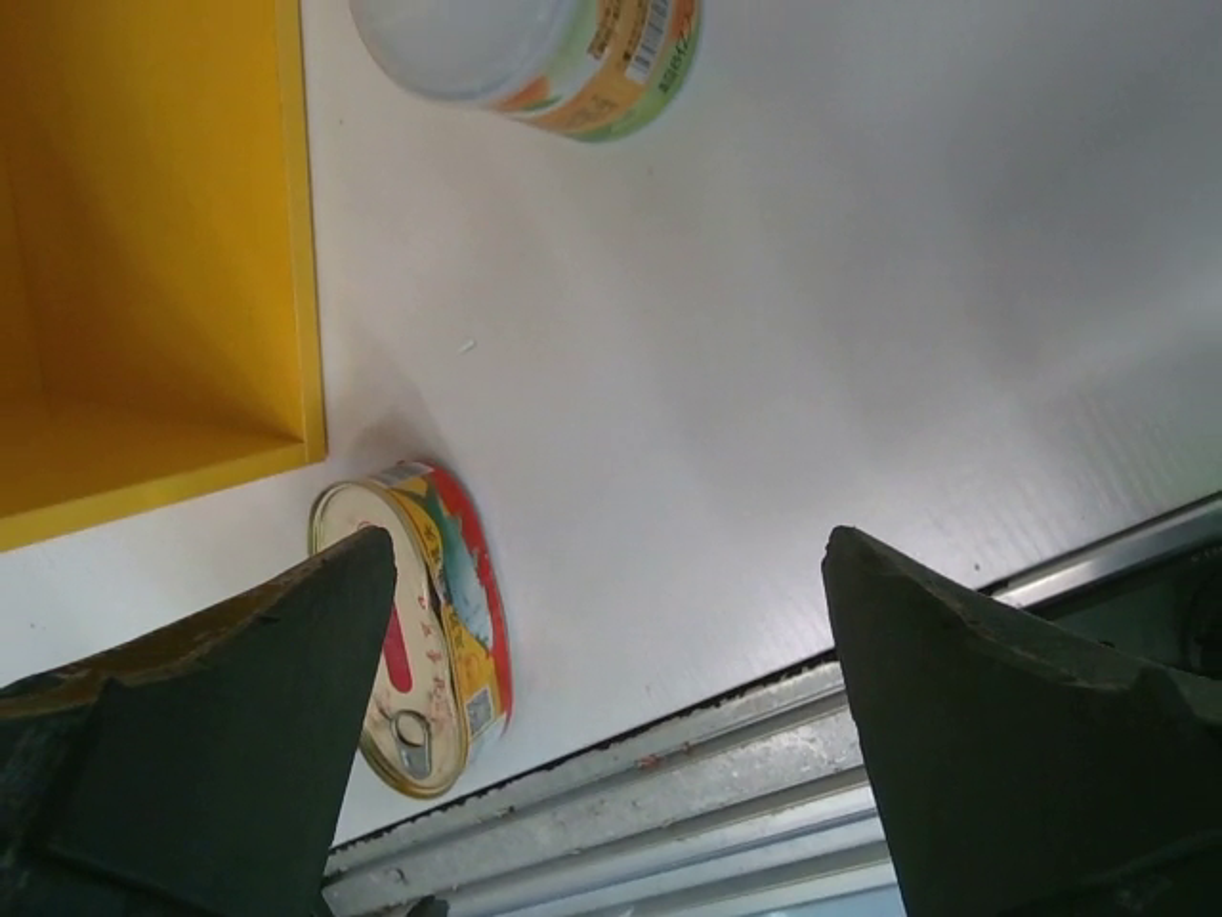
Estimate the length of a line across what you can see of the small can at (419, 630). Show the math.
True span ≈ 13.4 cm
Edges: (381, 475), (457, 779)
Apparent span = √((457 − 381)² + (779 − 475)²) = 313 px
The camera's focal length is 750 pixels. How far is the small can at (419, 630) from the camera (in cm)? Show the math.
Distance from the camera = focal length × true span ÷ apparent span = 750 × 13.4 ÷ 313 = 32.1 cm
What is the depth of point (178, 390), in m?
0.391
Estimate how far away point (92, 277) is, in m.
0.408
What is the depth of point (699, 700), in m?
0.304
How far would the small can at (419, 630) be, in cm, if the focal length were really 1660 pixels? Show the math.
Distance from the camera = focal length × true span ÷ apparent span = 1660 × 13.4 ÷ 313 = 71.1 cm
